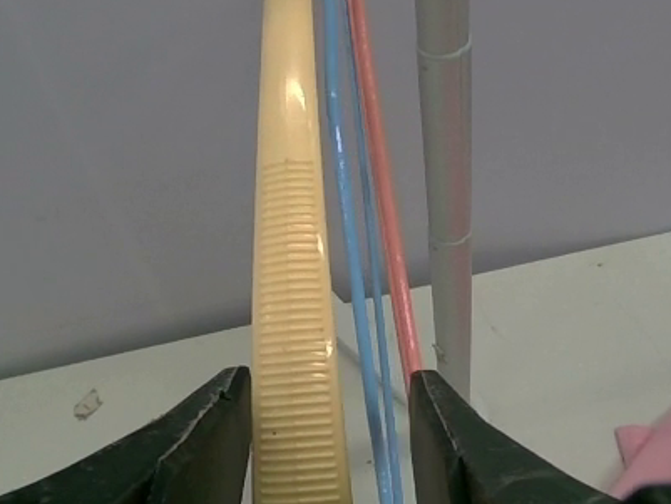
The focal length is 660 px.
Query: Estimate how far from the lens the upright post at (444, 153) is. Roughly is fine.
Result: 29cm
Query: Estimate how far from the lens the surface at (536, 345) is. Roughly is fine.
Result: 59cm
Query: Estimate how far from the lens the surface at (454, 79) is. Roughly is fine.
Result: 26cm
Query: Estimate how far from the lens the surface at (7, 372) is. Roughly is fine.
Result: 63cm
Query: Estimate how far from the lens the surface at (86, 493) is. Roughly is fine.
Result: 8cm
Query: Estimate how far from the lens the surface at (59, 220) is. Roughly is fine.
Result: 52cm
